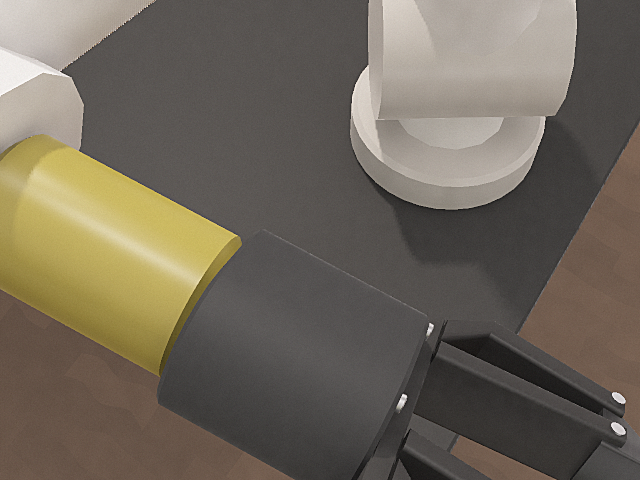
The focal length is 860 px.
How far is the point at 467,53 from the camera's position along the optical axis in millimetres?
499

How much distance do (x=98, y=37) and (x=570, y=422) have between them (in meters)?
0.181

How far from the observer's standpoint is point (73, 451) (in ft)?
4.781

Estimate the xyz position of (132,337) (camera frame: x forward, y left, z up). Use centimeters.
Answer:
(22.3, 4.9, -2.5)

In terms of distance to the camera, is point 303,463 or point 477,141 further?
point 477,141

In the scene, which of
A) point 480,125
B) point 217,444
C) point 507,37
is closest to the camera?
point 507,37

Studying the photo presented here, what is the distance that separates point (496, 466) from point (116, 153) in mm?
1043

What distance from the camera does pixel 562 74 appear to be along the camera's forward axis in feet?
1.666

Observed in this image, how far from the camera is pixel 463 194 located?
0.577m

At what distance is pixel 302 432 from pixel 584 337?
1.459 metres

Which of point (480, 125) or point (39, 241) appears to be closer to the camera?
point (39, 241)

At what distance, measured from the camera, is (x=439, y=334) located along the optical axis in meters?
0.259

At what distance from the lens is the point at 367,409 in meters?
0.207

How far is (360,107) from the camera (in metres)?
0.599

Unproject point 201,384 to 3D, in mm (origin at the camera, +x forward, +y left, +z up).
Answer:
(212, 29, -36)

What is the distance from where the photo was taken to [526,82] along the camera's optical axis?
0.511m

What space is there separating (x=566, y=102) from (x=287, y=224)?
23.5cm

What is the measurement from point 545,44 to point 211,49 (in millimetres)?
279

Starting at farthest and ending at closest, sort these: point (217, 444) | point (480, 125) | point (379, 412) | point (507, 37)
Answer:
point (217, 444)
point (480, 125)
point (507, 37)
point (379, 412)

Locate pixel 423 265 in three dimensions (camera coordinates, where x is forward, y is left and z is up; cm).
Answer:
(57.3, -6.9, -1.7)

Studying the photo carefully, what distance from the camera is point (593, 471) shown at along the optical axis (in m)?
0.249

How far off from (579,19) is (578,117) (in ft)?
0.338

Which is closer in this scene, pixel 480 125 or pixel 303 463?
pixel 303 463
